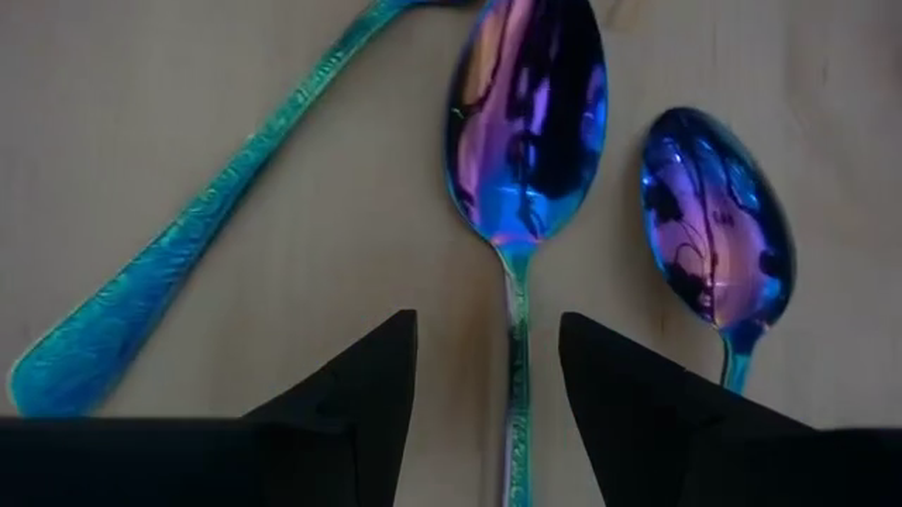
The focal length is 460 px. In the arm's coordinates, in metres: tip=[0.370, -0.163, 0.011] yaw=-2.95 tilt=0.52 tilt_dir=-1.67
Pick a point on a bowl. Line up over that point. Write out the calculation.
Bowl: pixel (526, 120)
Spot straight below the gripper: (483, 336)
Gap right in the picture: about 0.007 m
Gap up in the picture: about 0.054 m
Picture right, in the arm's axes = (cos(yaw), sin(yaw)) = (cos(-2.95), sin(-2.95)) = (-0.982, -0.190)
Picture up, in the arm's axes = (-sin(yaw), cos(yaw)) = (0.190, -0.982)
Move = gap right * picture right + gap up * picture up = 0.007 * (-0.982, -0.190) + 0.054 * (0.190, -0.982) = (0.003, -0.054) m
Goal = tip + move = (0.370, -0.163) + (0.003, -0.054) = (0.373, -0.217) m
Distance to move = sqrt(0.003^2 + (-0.054)^2) = 0.054 m
Lined up already (within 0.02 m)? 0.054 >= 0.02, so no
